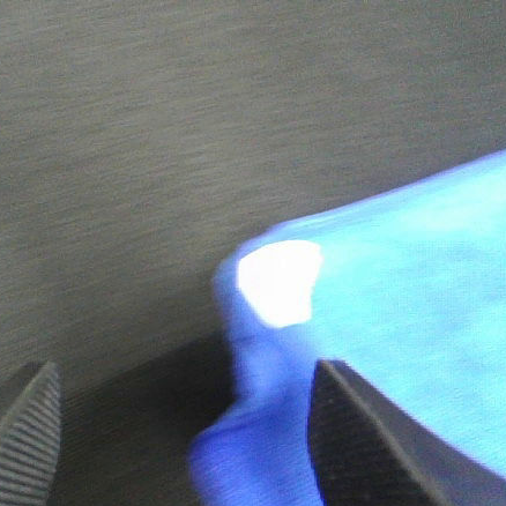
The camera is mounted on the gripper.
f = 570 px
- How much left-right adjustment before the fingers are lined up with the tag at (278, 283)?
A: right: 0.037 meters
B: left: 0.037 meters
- A
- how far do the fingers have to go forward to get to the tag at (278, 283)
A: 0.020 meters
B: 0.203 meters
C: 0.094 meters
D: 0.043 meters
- C
